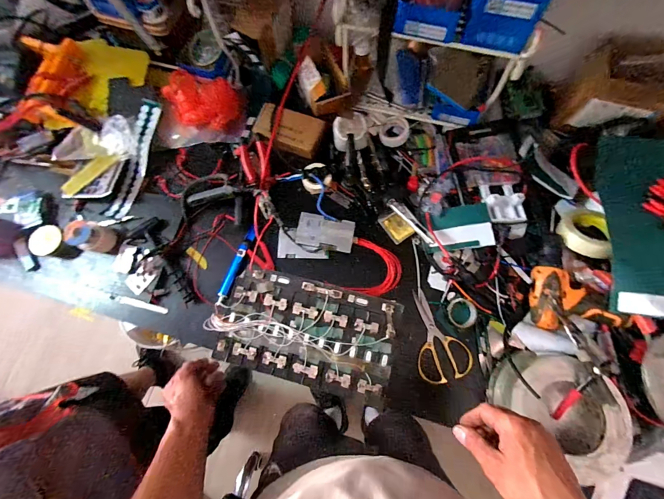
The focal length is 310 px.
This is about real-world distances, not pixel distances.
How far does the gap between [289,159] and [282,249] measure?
0.212m

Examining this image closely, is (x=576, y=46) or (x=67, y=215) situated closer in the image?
(x=576, y=46)

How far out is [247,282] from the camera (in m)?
0.576

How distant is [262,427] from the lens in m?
1.438

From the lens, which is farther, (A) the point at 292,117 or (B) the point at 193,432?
(A) the point at 292,117

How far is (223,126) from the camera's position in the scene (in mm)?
738

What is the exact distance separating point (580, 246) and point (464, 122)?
1.117ft

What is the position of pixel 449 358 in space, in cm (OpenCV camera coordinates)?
(23.3, 21.6, 61.4)

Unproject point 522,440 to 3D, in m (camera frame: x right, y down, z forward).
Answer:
(0.215, 0.216, 0.349)

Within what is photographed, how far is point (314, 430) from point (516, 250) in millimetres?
605

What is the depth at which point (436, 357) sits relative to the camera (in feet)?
2.016

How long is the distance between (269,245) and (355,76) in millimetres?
446

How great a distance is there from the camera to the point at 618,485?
56.8cm

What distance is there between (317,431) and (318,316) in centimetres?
34.4

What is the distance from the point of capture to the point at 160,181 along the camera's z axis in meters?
0.738

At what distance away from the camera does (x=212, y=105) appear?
71.2cm

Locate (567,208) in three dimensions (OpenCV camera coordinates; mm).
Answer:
(491, -85, 644)

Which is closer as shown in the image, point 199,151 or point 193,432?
point 193,432

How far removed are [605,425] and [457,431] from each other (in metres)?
0.311

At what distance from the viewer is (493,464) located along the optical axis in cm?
35.2

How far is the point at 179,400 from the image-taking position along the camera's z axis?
505 millimetres

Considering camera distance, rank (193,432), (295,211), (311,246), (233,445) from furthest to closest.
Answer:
(233,445) > (295,211) > (311,246) > (193,432)

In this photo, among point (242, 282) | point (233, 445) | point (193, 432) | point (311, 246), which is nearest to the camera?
point (193, 432)
